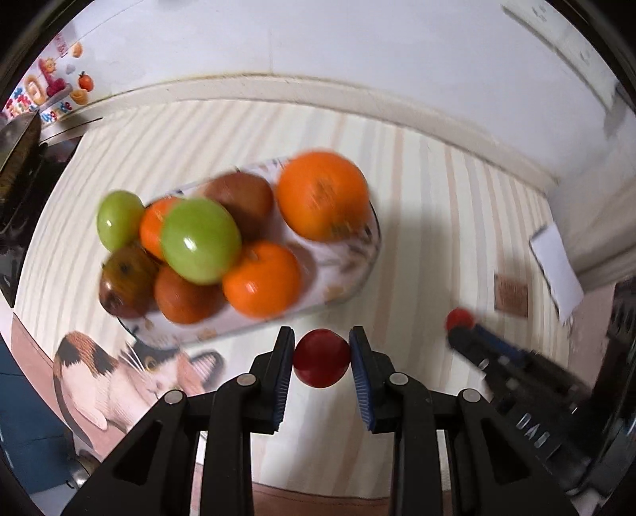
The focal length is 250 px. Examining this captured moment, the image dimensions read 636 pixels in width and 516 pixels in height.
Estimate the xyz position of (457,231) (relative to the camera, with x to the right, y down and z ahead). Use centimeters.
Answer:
(17.5, -4.8, 27.4)

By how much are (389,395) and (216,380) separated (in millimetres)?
191

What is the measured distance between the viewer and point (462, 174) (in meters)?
0.307

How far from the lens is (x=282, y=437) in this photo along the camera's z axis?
0.191 meters

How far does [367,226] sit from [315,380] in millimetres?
164

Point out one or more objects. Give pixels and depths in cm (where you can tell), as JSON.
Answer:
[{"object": "striped cloth", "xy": [437, 206], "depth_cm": 28.2}, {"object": "plate", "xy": [360, 278]}]

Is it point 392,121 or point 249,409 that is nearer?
point 249,409

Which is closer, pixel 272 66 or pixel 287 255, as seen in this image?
pixel 287 255

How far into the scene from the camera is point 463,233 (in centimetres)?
27.5

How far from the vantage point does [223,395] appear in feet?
0.208

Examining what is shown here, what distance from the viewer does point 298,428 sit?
195 mm

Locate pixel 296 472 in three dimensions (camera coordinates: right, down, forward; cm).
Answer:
(-2.4, 20.3, 17.9)

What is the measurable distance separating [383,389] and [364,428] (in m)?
0.175

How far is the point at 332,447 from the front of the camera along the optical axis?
0.192 metres

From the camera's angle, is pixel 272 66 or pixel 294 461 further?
pixel 272 66

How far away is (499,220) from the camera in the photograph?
291mm

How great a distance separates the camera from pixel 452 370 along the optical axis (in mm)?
223

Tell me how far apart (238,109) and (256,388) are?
0.389m
